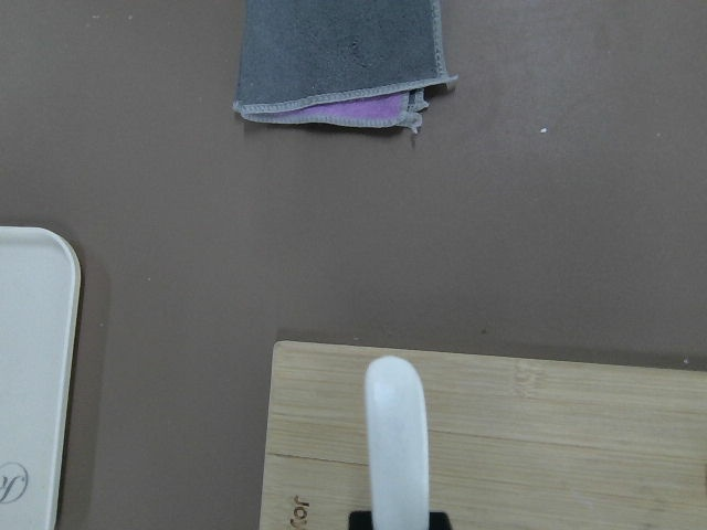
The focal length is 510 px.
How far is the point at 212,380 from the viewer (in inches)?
12.72

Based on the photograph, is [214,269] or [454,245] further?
[214,269]

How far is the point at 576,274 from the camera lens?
289 mm

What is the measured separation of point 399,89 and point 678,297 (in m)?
0.20

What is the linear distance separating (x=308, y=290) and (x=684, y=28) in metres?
0.27

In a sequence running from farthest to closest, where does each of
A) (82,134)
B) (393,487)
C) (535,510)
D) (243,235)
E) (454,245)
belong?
(82,134)
(243,235)
(454,245)
(535,510)
(393,487)

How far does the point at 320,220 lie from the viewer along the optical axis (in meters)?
0.32

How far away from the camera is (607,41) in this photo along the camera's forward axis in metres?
0.30

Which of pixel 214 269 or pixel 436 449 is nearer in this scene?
pixel 436 449

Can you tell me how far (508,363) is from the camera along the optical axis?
27.5 cm

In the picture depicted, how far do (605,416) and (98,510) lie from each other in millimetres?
312

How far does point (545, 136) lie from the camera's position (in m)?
0.30

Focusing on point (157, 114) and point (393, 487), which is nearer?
point (393, 487)

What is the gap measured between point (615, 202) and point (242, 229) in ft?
0.73

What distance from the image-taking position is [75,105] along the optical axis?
1.186 ft

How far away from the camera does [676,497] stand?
0.831 ft

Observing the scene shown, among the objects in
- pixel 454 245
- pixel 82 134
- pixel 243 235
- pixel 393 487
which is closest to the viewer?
pixel 393 487

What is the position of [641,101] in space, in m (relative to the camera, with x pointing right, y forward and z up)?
(0.164, 0.291, 0.093)

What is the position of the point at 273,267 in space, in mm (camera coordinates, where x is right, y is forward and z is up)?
(-52, 323, -3)

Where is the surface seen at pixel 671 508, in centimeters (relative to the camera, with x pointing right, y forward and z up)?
(15.8, 25.3, -12.2)

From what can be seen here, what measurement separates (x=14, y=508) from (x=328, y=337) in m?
0.24

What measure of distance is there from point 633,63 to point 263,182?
0.23 m

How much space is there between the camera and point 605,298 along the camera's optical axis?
0.28 metres
